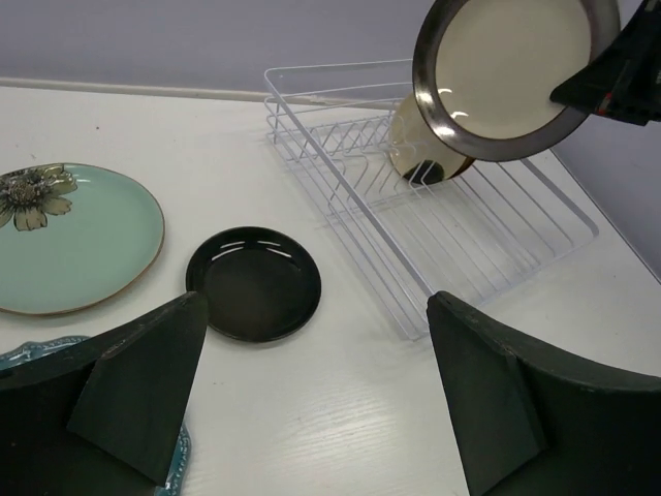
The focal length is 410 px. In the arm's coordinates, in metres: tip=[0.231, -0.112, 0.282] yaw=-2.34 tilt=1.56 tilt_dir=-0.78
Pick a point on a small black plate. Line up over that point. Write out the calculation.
Small black plate: at (258, 279)
Going straight down, the gripper lands at: (247, 458)
Offset right in the picture: about -0.011 m (measured in the arm's xy plane; from this camera angle, the point appears right of the landing spot)
Offset up in the picture: about 0.187 m
Picture right, in the arm's axes = (cos(yaw), sin(yaw)) = (cos(-2.34), sin(-2.34)) = (-0.696, -0.718)
Picture up, in the arm's axes = (-sin(yaw), cos(yaw)) = (0.718, -0.696)
Move = offset right * picture right + offset up * picture up = -0.011 * (-0.696, -0.718) + 0.187 * (0.718, -0.696) = (0.142, -0.122) m
New position = tip + move = (0.231, -0.112) + (0.142, -0.122) = (0.373, -0.234) m
Length of the move = sqrt(0.142^2 + (-0.122)^2) = 0.187 m
Lined up already (within 0.02 m)? 0.187 >= 0.02, so no
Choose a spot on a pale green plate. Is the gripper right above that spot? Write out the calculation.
Pale green plate: at (84, 229)
Going straight down, the gripper lands at: (247, 458)
Offset right in the picture: about -0.206 m
Offset up in the picture: about 0.215 m
Picture right, in the arm's axes = (cos(yaw), sin(yaw)) = (cos(-2.34), sin(-2.34)) = (-0.696, -0.718)
Picture up, in the arm's axes = (-sin(yaw), cos(yaw)) = (0.718, -0.696)
Move = offset right * picture right + offset up * picture up = -0.206 * (-0.696, -0.718) + 0.215 * (0.718, -0.696) = (0.298, -0.002) m
New position = tip + move = (0.231, -0.112) + (0.298, -0.002) = (0.529, -0.114) m
Length of the move = sqrt(0.298^2 + (-0.002)^2) = 0.298 m
Lined up (within 0.02 m)? 0.298 >= 0.02, so no
